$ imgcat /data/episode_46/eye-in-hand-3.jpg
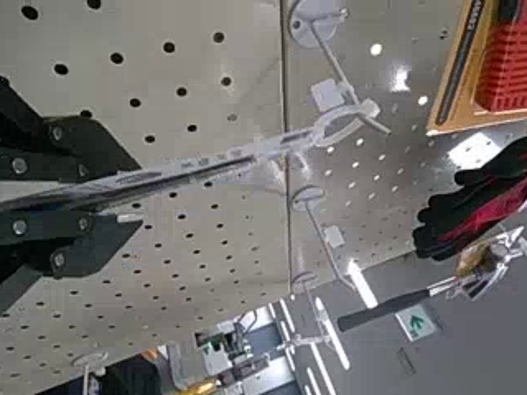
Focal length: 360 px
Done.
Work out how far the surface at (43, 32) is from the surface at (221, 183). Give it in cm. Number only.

15.4

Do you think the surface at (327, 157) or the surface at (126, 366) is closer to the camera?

surface at (327, 157)

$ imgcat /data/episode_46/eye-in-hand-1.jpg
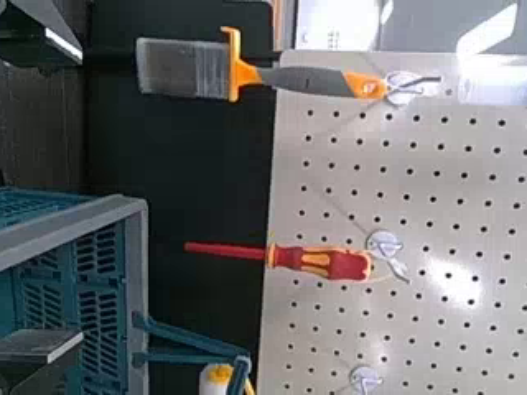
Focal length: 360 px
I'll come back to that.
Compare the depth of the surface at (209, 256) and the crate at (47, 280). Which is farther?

surface at (209, 256)

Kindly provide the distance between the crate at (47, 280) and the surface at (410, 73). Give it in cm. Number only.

44.2

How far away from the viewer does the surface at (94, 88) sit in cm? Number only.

44.7

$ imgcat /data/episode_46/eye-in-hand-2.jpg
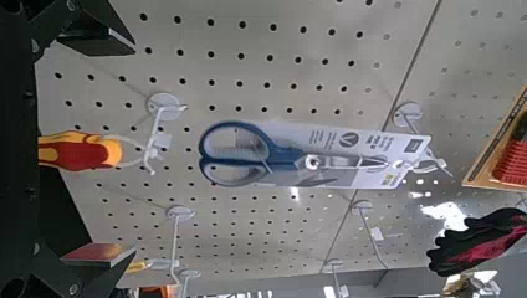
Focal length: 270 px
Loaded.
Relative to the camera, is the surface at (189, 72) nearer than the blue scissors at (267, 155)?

No.

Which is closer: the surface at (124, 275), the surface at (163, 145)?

surface at (163, 145)

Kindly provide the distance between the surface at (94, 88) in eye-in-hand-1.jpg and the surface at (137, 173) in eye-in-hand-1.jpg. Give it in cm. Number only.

12.0

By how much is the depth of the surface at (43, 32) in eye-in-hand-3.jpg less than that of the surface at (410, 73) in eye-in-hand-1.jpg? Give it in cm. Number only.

19.8

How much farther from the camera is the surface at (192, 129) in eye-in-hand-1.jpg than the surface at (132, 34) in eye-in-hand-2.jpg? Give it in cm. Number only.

19.9

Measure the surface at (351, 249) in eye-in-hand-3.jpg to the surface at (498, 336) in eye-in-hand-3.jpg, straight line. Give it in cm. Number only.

195.1

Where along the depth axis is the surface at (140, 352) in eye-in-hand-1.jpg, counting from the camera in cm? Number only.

36.5

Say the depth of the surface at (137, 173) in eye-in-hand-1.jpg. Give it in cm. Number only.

45.7

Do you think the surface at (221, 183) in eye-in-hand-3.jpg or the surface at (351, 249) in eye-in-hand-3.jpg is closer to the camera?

surface at (221, 183) in eye-in-hand-3.jpg

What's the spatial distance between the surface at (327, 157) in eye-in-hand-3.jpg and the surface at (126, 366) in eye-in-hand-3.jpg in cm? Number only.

151.1

